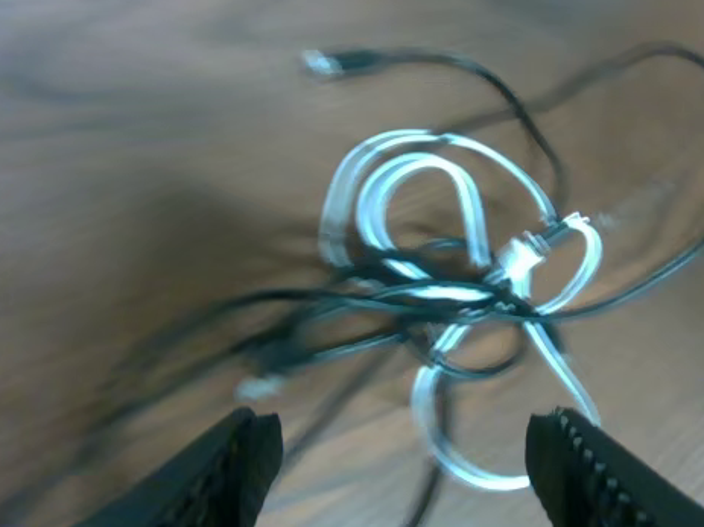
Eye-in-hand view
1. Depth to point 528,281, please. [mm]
Approximately 266mm.
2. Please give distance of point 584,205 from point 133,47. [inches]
Approximately 10.7in.
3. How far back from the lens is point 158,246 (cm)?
Approximately 23.5cm.
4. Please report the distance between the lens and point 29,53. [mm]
Approximately 260mm.
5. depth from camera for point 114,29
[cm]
Approximately 27.5cm.
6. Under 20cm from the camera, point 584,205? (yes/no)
No.
